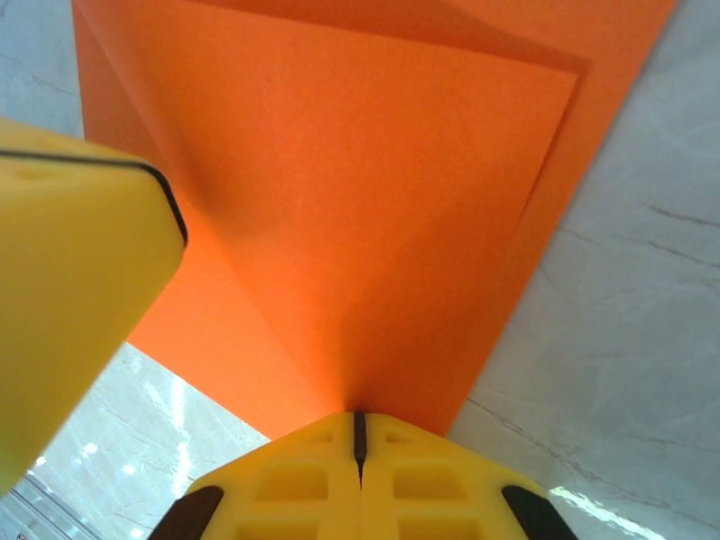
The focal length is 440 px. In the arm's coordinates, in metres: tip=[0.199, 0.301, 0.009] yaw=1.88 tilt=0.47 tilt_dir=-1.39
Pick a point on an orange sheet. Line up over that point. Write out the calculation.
Orange sheet: pixel (376, 160)
Where the gripper would land: (365, 432)
Offset right in the image ≈ 0.004 m
Offset up in the image ≈ 0.059 m
Image right, in the arm's axes = (cos(yaw), sin(yaw)) = (cos(1.88), sin(1.88)) = (-0.304, 0.953)
Image up, in the arm's axes = (-sin(yaw), cos(yaw)) = (-0.953, -0.304)
Move = offset right · image right + offset up · image up = 0.004 · (-0.304, 0.953) + 0.059 · (-0.953, -0.304) = (-0.057, -0.014) m
Target = tip + move = (0.199, 0.301) + (-0.057, -0.014) = (0.142, 0.287) m
Length of the move = √((-0.057)² + (-0.014)²) = 0.059 m
Lined up to begin with (within 0.02 m)? 0.059 ≥ 0.02, so no
